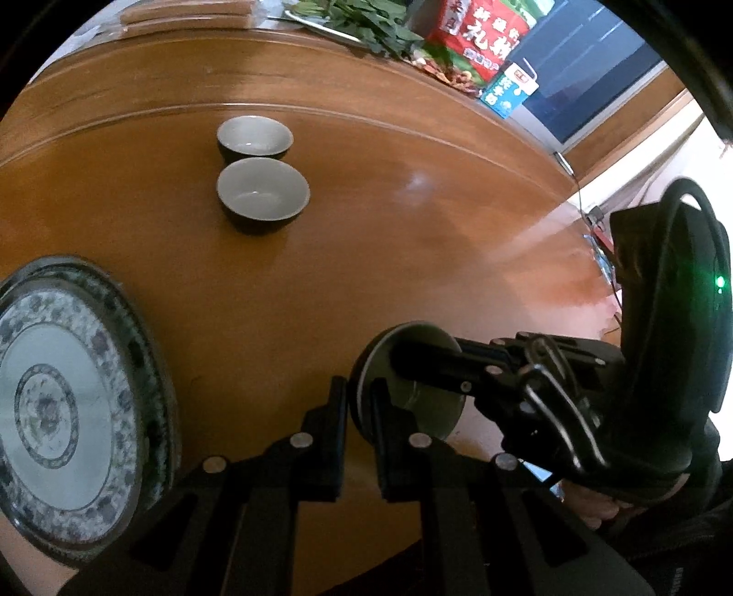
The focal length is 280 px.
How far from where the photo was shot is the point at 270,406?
143 millimetres

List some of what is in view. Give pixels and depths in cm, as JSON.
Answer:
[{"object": "brown round table", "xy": [412, 256], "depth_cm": 23.5}]

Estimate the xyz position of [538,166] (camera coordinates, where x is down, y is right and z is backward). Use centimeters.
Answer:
(-34.9, 43.4, -49.8)

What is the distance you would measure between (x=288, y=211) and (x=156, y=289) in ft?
0.313

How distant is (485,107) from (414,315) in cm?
40.8

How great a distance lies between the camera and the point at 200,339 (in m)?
0.139

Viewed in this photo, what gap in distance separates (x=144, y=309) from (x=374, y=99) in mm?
330

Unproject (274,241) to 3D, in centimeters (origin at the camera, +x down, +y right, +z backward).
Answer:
(-4.9, -5.5, -18.3)

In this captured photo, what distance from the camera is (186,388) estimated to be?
0.413 feet

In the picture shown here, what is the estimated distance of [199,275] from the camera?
0.496 feet

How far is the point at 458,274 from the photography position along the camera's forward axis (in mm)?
255

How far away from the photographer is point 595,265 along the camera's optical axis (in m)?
0.658

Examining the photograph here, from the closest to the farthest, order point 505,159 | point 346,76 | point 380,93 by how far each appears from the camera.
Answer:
point 346,76 → point 380,93 → point 505,159

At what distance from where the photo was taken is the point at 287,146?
0.590ft

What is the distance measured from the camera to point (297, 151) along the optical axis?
229 mm

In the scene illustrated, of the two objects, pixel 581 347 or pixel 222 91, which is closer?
pixel 581 347

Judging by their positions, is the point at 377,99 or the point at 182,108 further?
the point at 377,99

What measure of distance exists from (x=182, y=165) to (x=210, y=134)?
51mm
